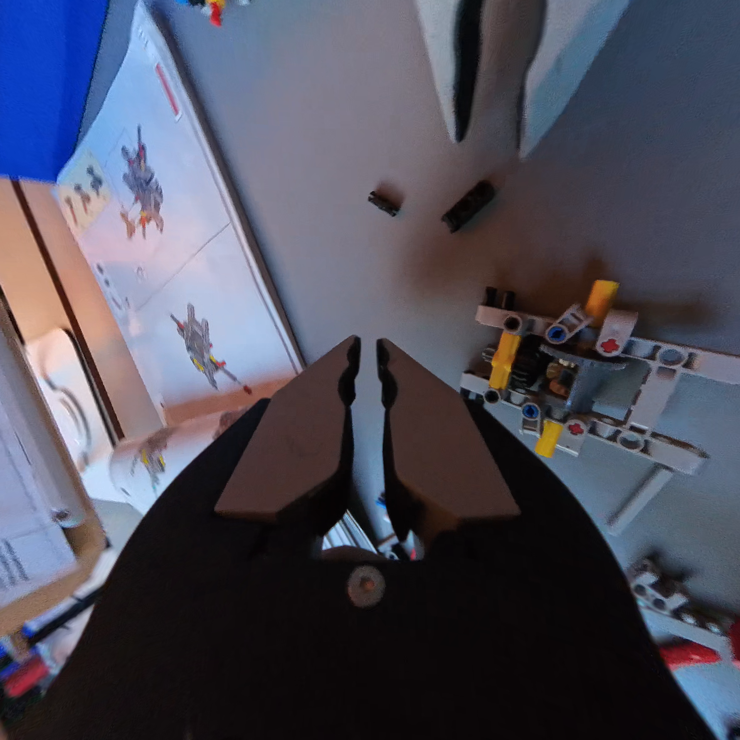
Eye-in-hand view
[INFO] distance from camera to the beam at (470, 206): 13 cm
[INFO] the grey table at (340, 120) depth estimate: 16 cm
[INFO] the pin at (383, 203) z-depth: 15 cm
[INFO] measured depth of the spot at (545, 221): 13 cm
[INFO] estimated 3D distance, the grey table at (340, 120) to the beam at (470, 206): 8 cm
